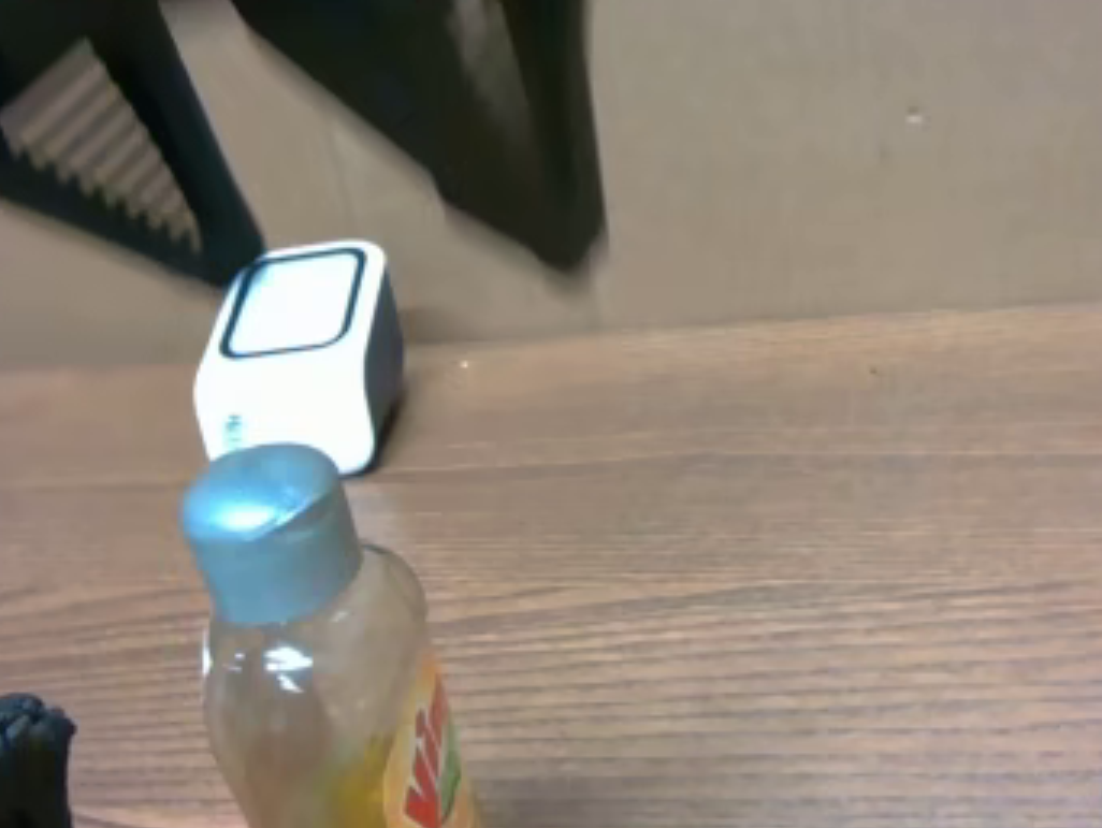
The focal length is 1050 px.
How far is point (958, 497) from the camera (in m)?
0.442
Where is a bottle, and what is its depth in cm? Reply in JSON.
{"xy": [333, 732], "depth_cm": 20.3}
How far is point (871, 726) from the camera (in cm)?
33.7
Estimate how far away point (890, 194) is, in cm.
58.9
